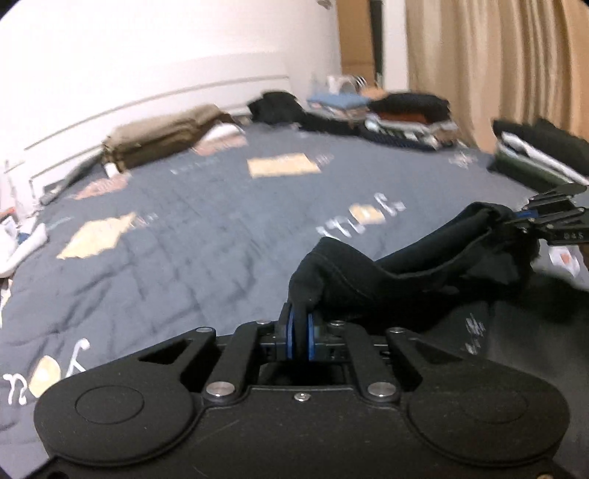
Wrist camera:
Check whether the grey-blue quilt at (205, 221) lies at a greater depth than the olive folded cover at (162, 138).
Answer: nope
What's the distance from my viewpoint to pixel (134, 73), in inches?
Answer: 41.0 in
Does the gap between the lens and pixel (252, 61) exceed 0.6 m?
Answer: yep
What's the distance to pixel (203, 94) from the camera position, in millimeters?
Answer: 1321 mm
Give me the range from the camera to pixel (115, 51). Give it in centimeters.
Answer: 92.5 cm
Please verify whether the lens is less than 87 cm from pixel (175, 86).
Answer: nope
